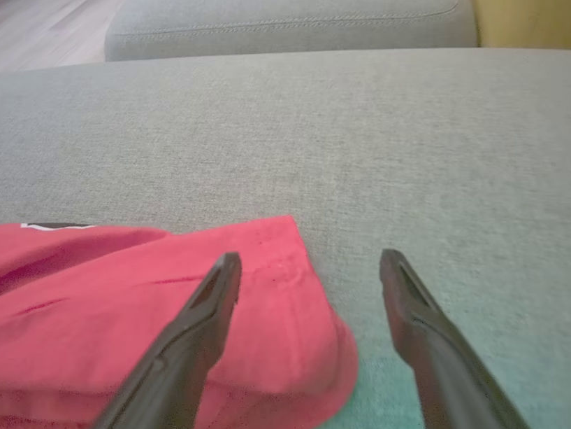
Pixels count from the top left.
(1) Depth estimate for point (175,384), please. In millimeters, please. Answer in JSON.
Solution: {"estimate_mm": 65}
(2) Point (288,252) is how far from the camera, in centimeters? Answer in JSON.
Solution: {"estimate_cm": 13.8}
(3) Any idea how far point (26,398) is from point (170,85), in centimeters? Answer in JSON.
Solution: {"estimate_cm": 25.6}
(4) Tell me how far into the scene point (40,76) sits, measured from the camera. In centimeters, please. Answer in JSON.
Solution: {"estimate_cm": 37.7}
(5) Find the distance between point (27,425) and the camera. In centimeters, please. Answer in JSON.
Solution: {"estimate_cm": 12.5}
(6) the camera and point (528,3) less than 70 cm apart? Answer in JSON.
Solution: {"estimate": true}
